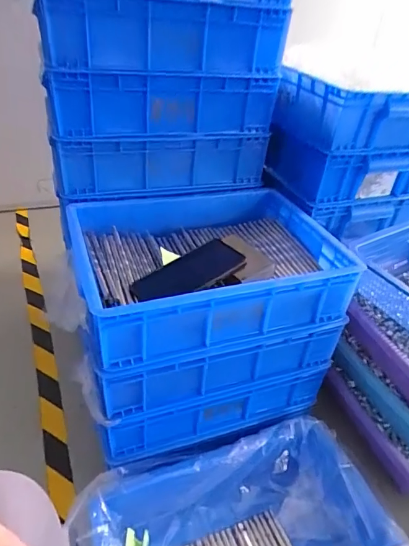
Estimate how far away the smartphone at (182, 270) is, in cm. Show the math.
Edges: (139, 302), (236, 250)
Physical span across the view ≈ 16.1 cm
Apparent span = sqrt((236 - 139)^2 + (302 - 250)^2) = 110 px
Focal length ≈ 410 px
Depth = focal length * physical span / apparent span = 410 * 16.1 / 110 = 60.0 cm
